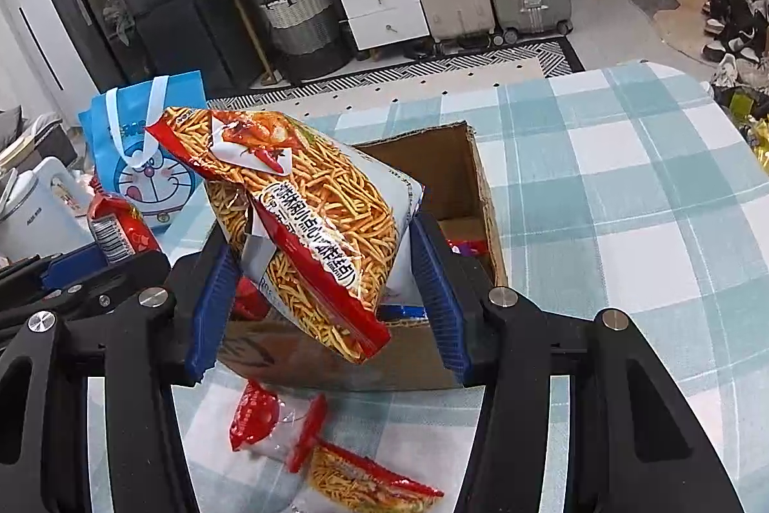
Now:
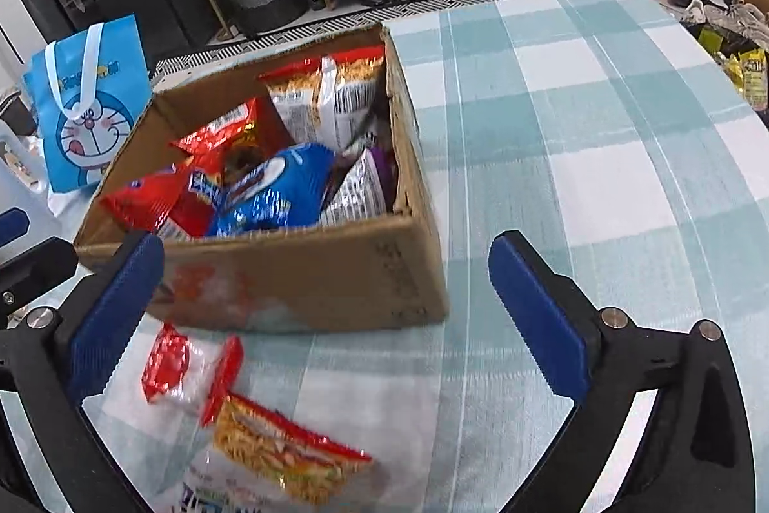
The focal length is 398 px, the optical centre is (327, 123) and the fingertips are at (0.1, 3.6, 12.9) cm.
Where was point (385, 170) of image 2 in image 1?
[481, 260]
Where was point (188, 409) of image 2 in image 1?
[274, 456]
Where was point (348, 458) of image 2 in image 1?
[426, 494]
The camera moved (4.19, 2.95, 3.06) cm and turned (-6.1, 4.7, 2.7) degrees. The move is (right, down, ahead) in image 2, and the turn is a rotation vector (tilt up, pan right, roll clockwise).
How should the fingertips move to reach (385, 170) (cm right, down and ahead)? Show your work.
In image 1: (481, 260)
Lens distortion: too large to triangulate
Depth ≈ 20.7 cm
Right of the camera = (x - centre x) · depth / focal length = (385 - 327) · 20.7 / 398 = 3.0 cm
Down from the camera = (y - centre y) · depth / focal length = (170 - 123) · 20.7 / 398 = 2.4 cm
Offset = (right, down, depth) - fingertips = (3.0, 2.4, 20.7) - (0.1, 3.6, 12.9) = (2.9, -1.2, 7.8) cm
Between the fingers? no
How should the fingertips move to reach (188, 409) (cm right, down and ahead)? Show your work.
In image 1: (274, 456)
Lens distortion: too large to triangulate
Depth ≈ 17.9 cm
Right of the camera ≈ -8.2 cm
Down from the camera ≈ 16.9 cm
Offset = (right, down, depth) - fingertips = (-8.2, 16.9, 17.9) - (0.1, 3.6, 12.9) = (-8.3, 13.3, 5.0) cm
Between the fingers? no
